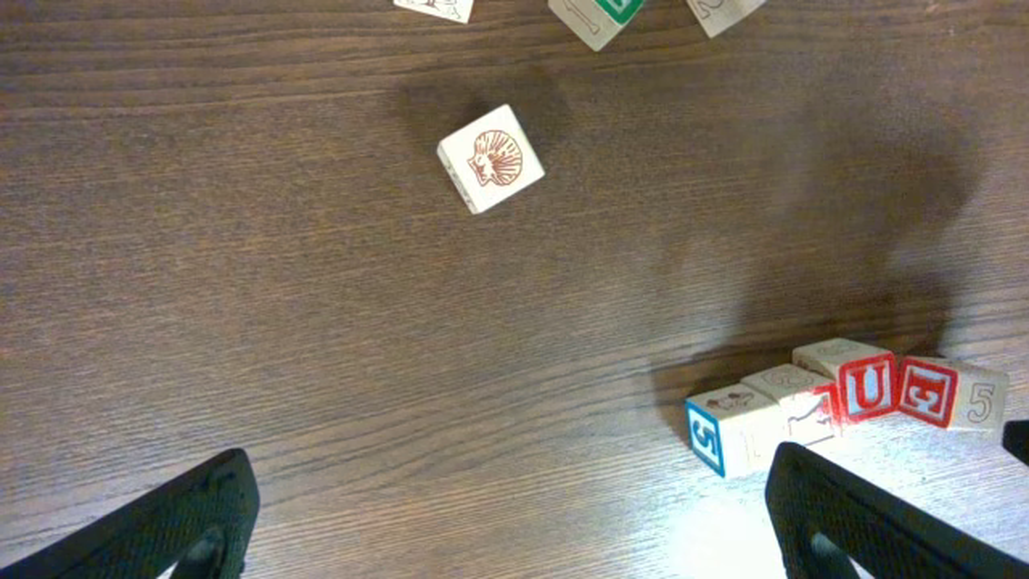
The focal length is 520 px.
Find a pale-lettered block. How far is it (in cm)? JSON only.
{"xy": [733, 417], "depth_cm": 22.6}
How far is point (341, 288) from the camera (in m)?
0.22
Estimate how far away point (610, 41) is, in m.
0.23
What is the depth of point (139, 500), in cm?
7.1
